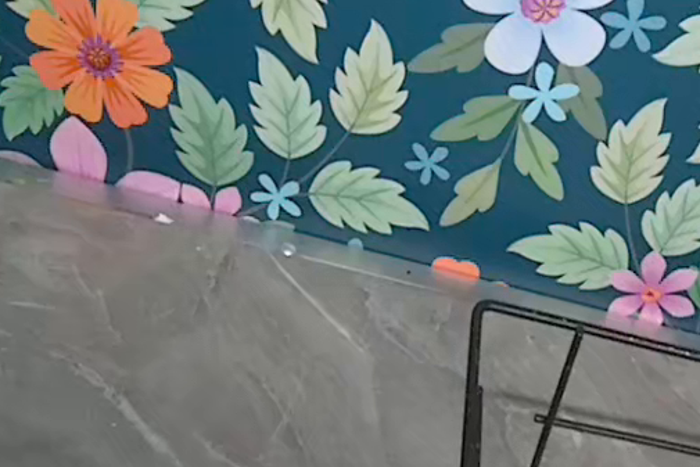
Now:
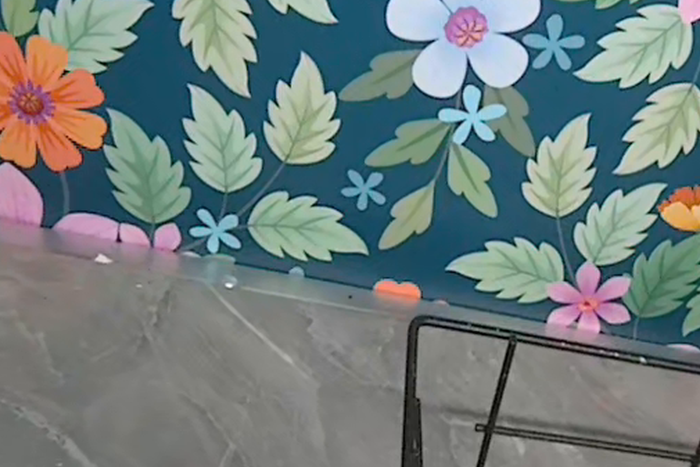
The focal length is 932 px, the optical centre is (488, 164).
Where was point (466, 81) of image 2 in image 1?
[539, 58]
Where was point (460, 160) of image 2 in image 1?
[529, 139]
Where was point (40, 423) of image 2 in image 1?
[97, 381]
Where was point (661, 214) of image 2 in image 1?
out of view
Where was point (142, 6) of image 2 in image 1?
out of view
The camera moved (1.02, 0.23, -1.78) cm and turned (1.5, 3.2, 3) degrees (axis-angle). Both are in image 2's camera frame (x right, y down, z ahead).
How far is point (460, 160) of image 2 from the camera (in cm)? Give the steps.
Match in image 1: (529, 139)
Lens distortion: small
With the camera's turn undone = (529, 139) rotated by (-1.5, -3.2, -3) degrees = (476, 163)
Shift in x = 476 − 460 = 16 px
Pixels from centre = 476 − 488 = -12 px
Depth = (focal length × move right − pixels from centre × move ahead) / shift = (932 × 1.02 − (-12) × (-1.78)) / 16 = (950.64 − 21.36) / 16 = 929.28 / 16 = 58.1 cm
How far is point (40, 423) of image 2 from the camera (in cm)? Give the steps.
Match in image 1: (97, 381)
Lens distortion: small, but non-square pixels can throw off triangulation
Depth by eye ≈ 47.8 cm
